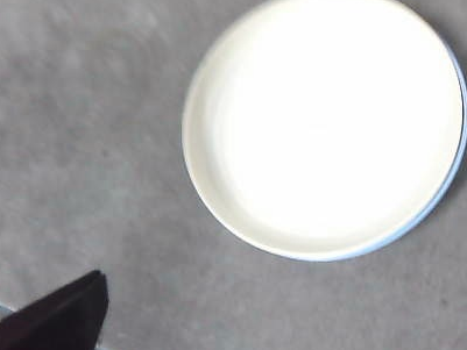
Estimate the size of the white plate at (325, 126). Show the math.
Actual span ≈ 20.4 cm
Edge pixels: (224, 224), (425, 23)
Span in the image = sqrt((425 - 224)^2 + (224 - 23)^2) = 284 px
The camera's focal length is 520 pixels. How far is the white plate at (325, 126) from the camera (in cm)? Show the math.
Distance from the camera = focal length * actual span / span in the image = 520 * 20.4 / 284 = 37.4 cm
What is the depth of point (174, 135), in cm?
44.9
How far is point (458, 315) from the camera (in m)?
0.34
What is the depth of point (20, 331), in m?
0.09
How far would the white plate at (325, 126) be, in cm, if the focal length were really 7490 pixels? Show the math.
Distance from the camera = focal length * actual span / span in the image = 7490 * 20.4 / 284 = 538.0 cm
